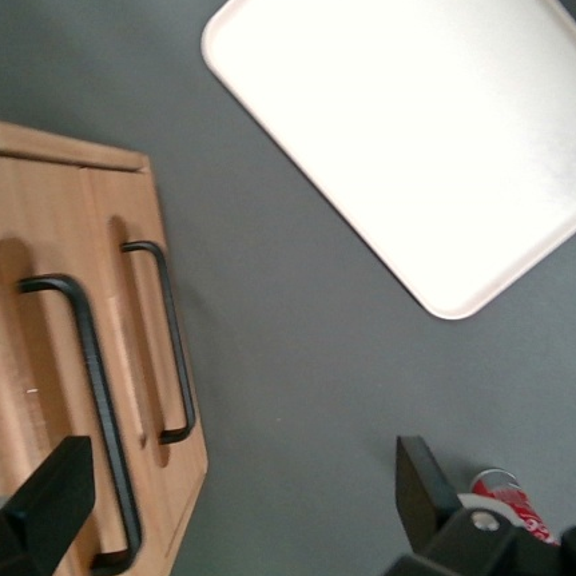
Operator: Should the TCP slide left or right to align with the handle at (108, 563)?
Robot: Left
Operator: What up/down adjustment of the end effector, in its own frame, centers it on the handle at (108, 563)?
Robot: 12.6 cm down
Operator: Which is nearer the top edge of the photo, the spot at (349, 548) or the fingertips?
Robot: The fingertips
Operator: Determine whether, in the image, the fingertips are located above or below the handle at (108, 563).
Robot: Above
